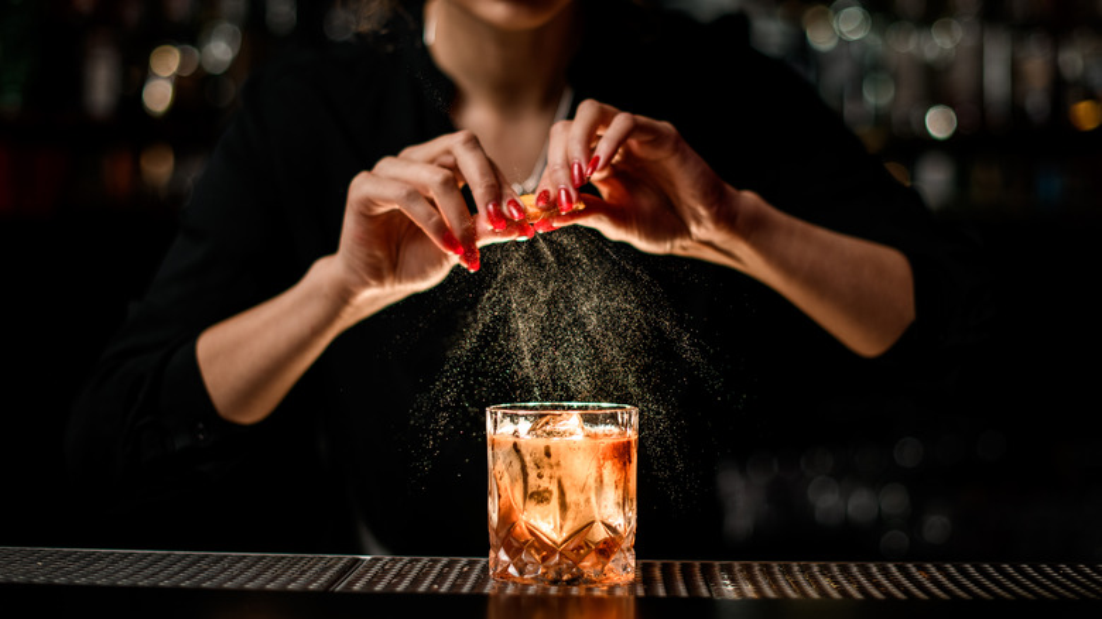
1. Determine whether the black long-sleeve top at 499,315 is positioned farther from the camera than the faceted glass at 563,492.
yes
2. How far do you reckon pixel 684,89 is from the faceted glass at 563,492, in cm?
approx. 47.0 centimeters
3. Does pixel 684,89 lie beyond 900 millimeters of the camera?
yes
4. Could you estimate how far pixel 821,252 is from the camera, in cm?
approx. 102.1 centimeters
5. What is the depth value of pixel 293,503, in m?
approx. 1.501 meters
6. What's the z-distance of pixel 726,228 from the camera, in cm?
approx. 96.0 centimeters
